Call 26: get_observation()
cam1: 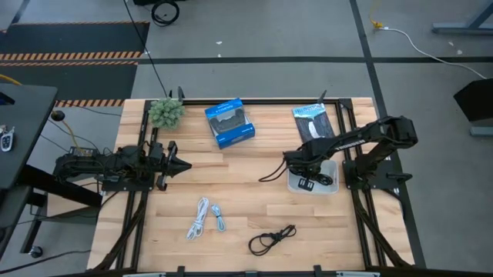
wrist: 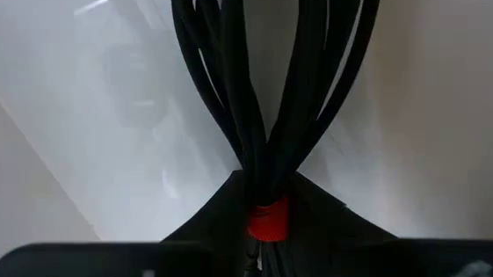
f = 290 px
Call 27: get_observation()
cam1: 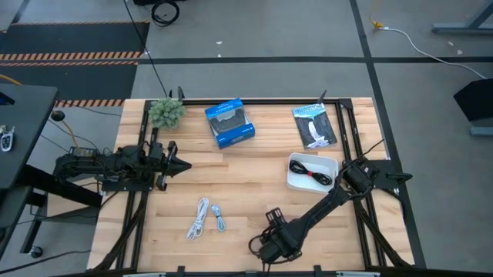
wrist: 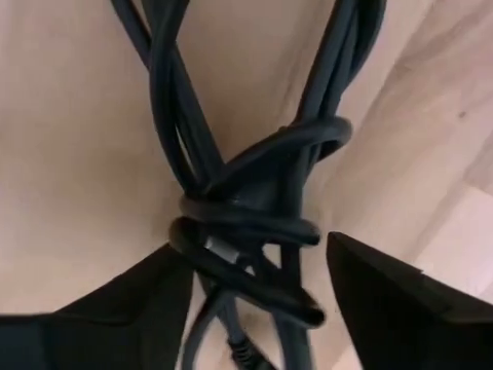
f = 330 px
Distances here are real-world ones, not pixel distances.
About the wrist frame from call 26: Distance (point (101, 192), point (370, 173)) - 113 millimetres
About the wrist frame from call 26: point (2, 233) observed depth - 128 millimetres
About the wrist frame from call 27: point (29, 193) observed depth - 87 millimetres
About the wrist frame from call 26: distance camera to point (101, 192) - 119 millimetres
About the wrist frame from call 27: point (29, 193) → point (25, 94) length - 27 millimetres
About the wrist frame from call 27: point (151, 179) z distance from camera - 93 millimetres
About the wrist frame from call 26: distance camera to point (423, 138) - 112 millimetres
